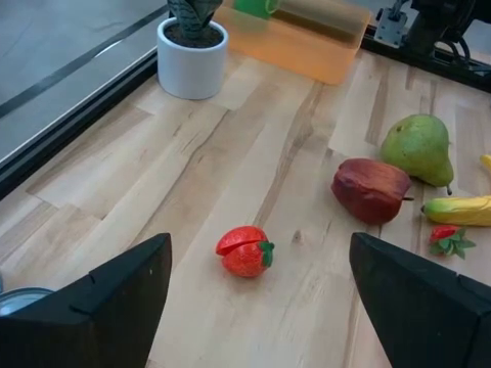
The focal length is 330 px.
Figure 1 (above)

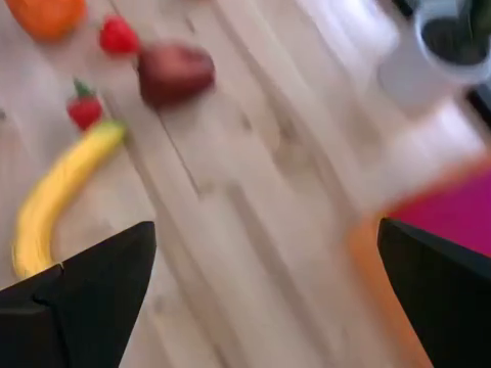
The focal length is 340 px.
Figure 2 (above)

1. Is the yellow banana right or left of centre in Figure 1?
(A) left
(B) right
(B)
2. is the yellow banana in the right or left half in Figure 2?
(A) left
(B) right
(A)
